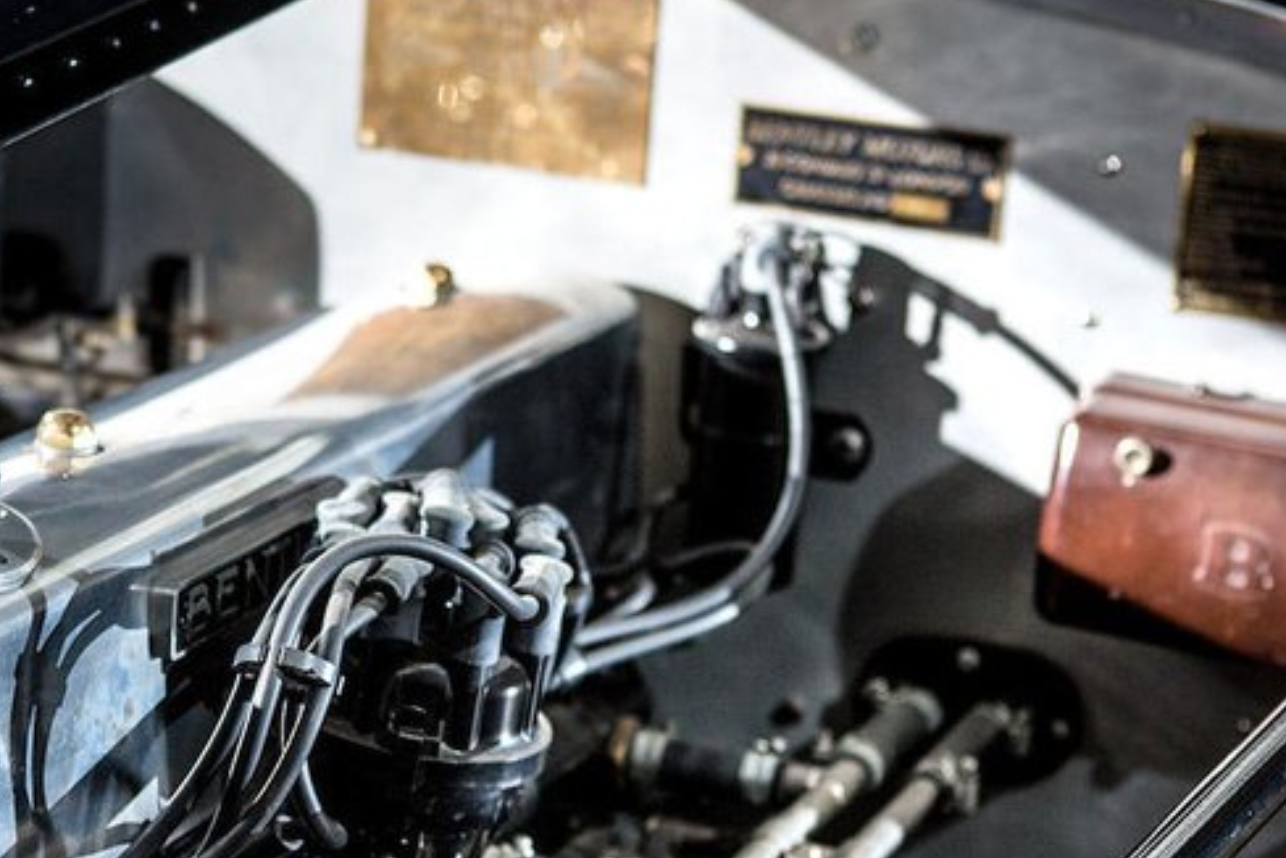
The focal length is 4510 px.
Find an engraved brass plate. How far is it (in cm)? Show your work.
Location: (511, 64)
Opposite edges: (366, 43), (653, 88)
Span in the image = √((653 - 366)² + (88 - 43)²) = 291 px
Real span ≈ 14.4 cm
Depth = focal length × real span / span in the image = 4510 × 14.4 / 291 = 223.2 cm
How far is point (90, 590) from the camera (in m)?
1.692
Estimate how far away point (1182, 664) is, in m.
2.131
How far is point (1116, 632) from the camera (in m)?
2.129
